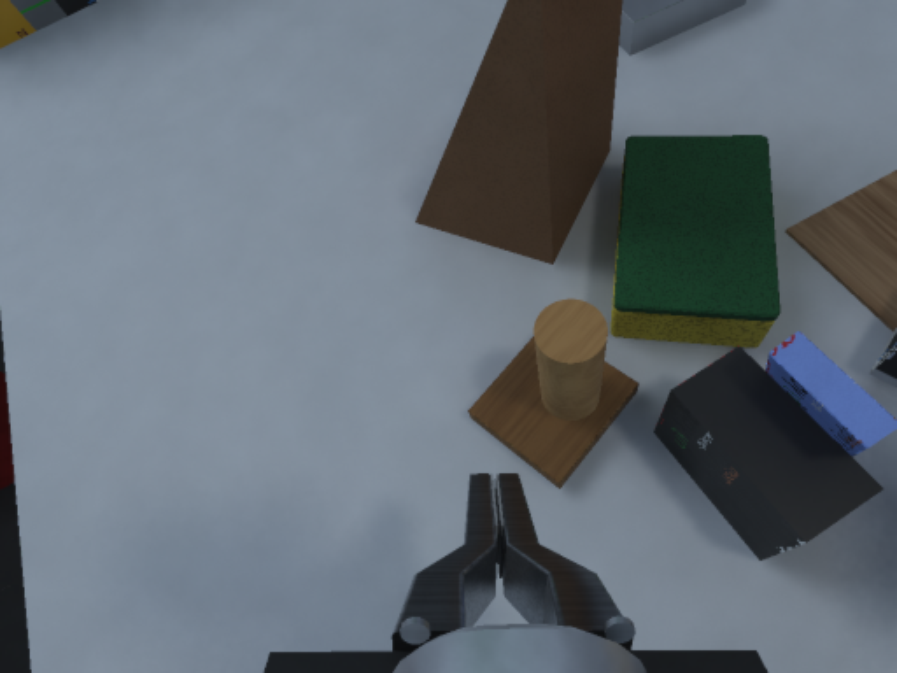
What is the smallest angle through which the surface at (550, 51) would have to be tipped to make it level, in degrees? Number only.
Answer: 90
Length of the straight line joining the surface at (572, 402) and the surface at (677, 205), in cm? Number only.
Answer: 12.2
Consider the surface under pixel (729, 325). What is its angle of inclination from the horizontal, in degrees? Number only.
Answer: 89
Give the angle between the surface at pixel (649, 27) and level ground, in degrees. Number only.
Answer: 89
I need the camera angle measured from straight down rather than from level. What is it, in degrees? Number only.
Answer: 29
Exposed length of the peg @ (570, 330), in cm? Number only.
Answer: 6.7
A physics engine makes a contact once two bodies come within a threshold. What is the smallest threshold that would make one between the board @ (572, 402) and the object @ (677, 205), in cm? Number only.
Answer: 1.8
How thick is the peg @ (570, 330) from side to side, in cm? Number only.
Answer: 2.8
